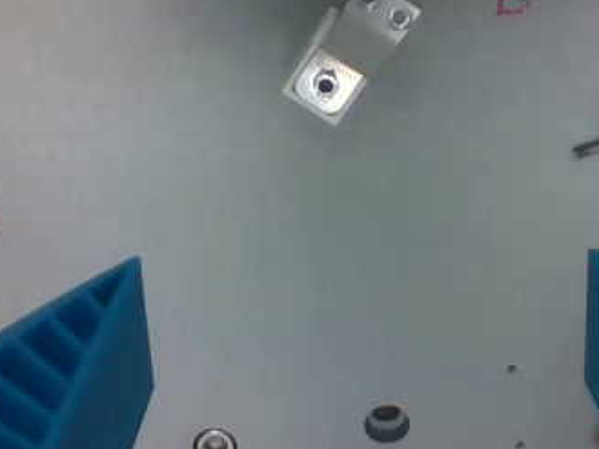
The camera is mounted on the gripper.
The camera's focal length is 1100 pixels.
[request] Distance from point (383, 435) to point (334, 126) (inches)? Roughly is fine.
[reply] ~5 in
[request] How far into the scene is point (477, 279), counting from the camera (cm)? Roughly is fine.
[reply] ~42 cm
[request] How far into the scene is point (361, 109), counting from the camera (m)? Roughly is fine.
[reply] ~0.40 m
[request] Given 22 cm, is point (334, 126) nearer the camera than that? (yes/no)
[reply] no
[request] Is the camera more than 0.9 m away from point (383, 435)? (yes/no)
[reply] no
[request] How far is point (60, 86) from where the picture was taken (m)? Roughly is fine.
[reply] ~0.40 m
